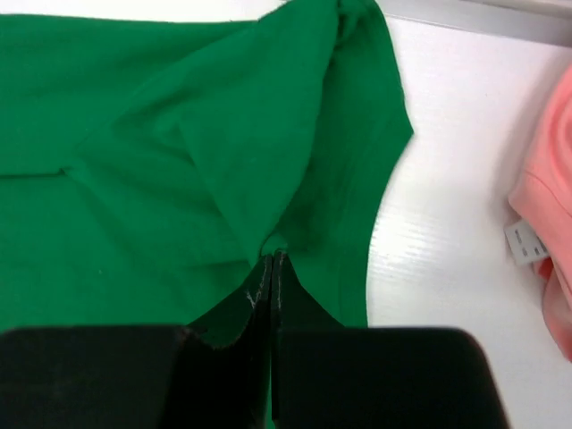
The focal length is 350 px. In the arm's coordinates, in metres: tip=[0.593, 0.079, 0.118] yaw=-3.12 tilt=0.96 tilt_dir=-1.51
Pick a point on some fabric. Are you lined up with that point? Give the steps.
Fabric: at (206, 152)
Where the gripper would land, going straight down: (288, 257)
Gap right in the image ≈ -0.051 m
Gap up in the image ≈ 0.066 m
Image right, in the arm's axes = (cos(yaw), sin(yaw)) = (cos(-3.12), sin(-3.12)) = (-1.000, -0.022)
Image up, in the arm's axes = (-sin(yaw), cos(yaw)) = (0.022, -1.000)
Move = gap right * image right + gap up * image up = -0.051 * (-1.000, -0.022) + 0.066 * (0.022, -1.000) = (0.052, -0.065) m
Target = tip + move = (0.593, 0.079) + (0.052, -0.065) = (0.645, 0.014) m
Distance to move = sqrt(0.052^2 + (-0.065)^2) = 0.083 m
Lined up (within 0.02 m)? 0.083 >= 0.02, so no
